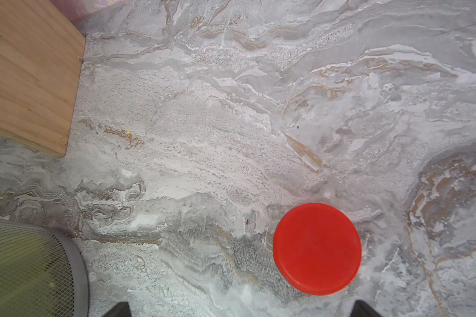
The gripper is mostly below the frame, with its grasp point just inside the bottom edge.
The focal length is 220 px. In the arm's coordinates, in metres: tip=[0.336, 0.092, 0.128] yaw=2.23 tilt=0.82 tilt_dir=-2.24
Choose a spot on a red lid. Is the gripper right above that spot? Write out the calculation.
Red lid: pixel (315, 243)
Where the gripper would land: (270, 291)
Error right in the picture ≈ 0.040 m
Error up in the picture ≈ 0.036 m
Picture right, in the arm's axes = (cos(yaw), sin(yaw)) = (cos(2.23), sin(2.23)) = (-0.612, 0.790)
Picture up, in the arm's axes = (-sin(yaw), cos(yaw)) = (-0.790, -0.612)
Move = error right · picture right + error up · picture up = 0.040 · (-0.612, 0.790) + 0.036 · (-0.790, -0.612) = (-0.053, 0.010) m
Target = tip + move = (0.336, 0.092) + (-0.053, 0.010) = (0.283, 0.102) m
Distance to move = √((-0.053)² + 0.010²) = 0.054 m
Lined up (within 0.02 m)? 0.054 ≥ 0.02, so no
